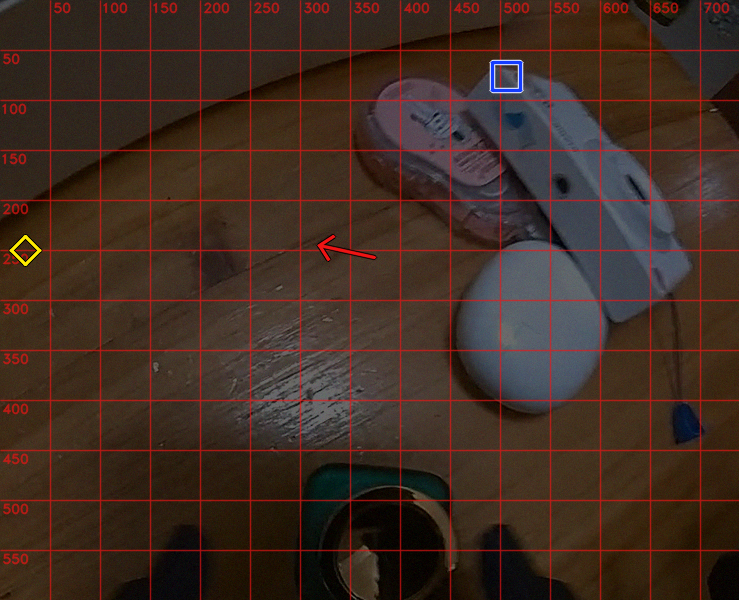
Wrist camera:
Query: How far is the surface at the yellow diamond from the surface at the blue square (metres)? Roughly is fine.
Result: around 0.16 m
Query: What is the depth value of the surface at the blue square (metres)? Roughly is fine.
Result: around 0.14 m
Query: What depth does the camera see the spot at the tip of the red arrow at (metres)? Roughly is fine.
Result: around 0.15 m
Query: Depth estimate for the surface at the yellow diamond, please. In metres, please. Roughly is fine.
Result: around 0.14 m
